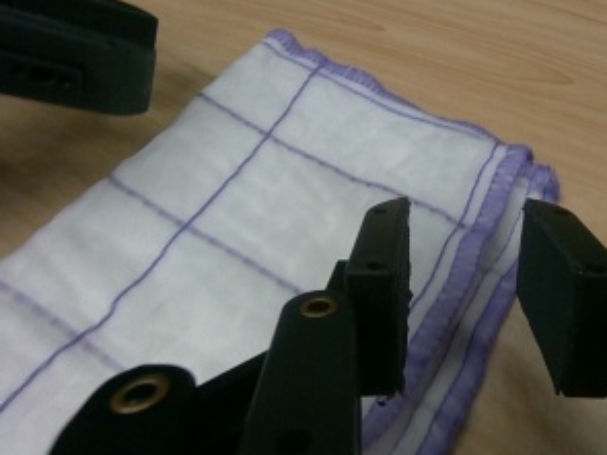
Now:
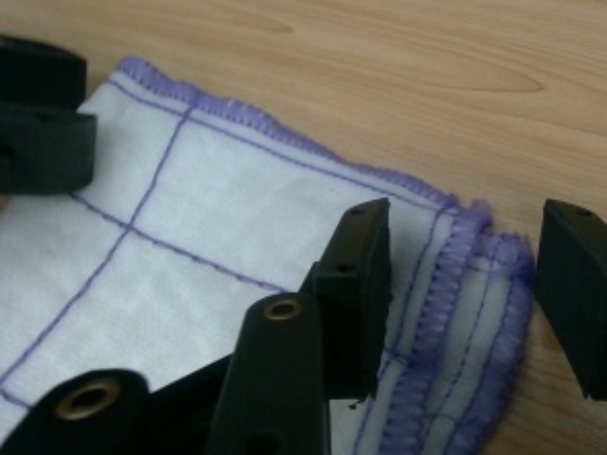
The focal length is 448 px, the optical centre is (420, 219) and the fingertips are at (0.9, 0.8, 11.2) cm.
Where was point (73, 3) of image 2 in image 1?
out of view
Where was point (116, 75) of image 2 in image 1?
[267, 38]
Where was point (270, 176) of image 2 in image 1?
[376, 118]
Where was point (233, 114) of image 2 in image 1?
[351, 75]
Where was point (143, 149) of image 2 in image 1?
[282, 86]
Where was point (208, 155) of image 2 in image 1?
[332, 98]
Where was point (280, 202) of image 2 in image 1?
[383, 135]
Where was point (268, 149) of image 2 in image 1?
[374, 100]
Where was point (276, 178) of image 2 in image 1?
[380, 119]
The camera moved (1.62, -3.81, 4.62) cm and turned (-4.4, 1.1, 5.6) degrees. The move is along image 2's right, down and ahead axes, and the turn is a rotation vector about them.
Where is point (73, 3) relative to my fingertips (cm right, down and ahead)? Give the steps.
Same point in image 1: out of view, so can't triangulate
Estimated depth ≈ 19.6 cm
Right of the camera ≈ -15.3 cm
Down from the camera ≈ -9.6 cm
Offset = (right, down, depth) − fingertips = (-15.3, -9.6, 19.6) − (0.9, 0.8, 11.2) = (-16.2, -10.4, 8.4) cm
Between the fingers? no
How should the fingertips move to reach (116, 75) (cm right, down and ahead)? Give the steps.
Same point in image 1: (267, 38)
Lens distortion: small
Corrected for the turn = (267, 38) rotated by (4.4, -1.1, -5.6) degrees = (233, 12)
Parallax in x = 233 − 116 = 117 px
Pixels from centre = 233 − 420 = -187 px
Depth = (focal length × move right − pixels from centre × move ahead) / parallax = (448 × 1.62 − (-187) × 4.62) / 117 = (725.76 − (-863.94)) / 117 = 1589.7 / 117 = 13.6 cm
Right of the camera = (x − centre x) × depth / focal length = (116 − 420) × 13.6 / 448 = -9.2 cm
Down from the camera = (y − centre y) × depth / focal length = (75 − 219) × 13.6 / 448 = -4.4 cm
Offset = (right, down, depth) − fingertips = (-9.2, -4.4, 13.6) − (0.9, 0.8, 11.2) = (-10.1, -5.2, 2.4) cm
Between the fingers? no
